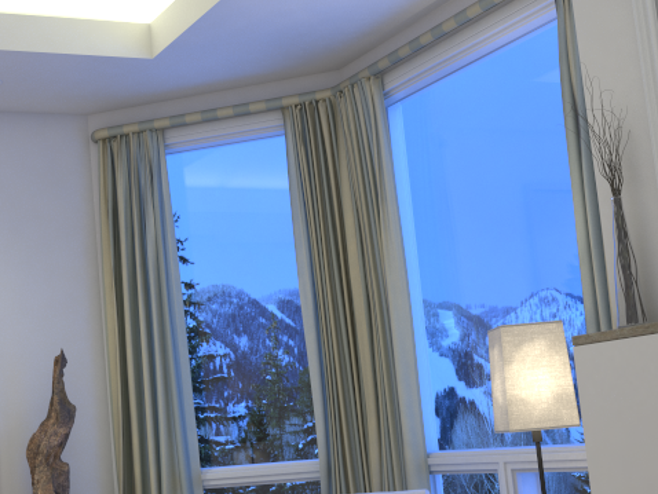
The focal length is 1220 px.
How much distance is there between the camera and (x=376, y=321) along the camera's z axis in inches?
199

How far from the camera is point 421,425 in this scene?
4.86m

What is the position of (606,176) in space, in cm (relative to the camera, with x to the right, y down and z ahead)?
(75, -19, 342)

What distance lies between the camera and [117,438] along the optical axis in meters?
5.39

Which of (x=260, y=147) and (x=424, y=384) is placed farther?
(x=260, y=147)

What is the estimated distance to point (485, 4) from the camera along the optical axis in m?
4.37

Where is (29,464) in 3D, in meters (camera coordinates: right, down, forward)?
(-1.27, 0.92, 5.07)

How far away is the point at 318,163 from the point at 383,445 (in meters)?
1.25

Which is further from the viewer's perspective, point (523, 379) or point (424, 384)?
point (424, 384)

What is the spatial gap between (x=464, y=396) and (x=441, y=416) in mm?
181

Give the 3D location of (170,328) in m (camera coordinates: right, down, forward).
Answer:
(-0.70, 0.36, 5.35)

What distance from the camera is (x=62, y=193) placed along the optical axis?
5529 millimetres

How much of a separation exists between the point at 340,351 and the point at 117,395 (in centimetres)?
104

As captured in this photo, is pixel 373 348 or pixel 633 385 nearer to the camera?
pixel 633 385

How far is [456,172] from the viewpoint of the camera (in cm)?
479

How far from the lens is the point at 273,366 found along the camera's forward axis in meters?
5.38

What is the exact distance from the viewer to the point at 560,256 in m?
4.28

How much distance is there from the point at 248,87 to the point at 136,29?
0.71m

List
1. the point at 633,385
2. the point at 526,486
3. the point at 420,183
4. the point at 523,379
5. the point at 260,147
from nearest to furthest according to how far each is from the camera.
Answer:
the point at 633,385 < the point at 523,379 < the point at 526,486 < the point at 420,183 < the point at 260,147

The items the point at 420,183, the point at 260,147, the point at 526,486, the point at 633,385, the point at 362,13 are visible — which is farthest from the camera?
the point at 260,147

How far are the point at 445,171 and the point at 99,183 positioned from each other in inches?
65.3

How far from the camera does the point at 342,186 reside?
206 inches

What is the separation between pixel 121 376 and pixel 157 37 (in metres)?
1.55
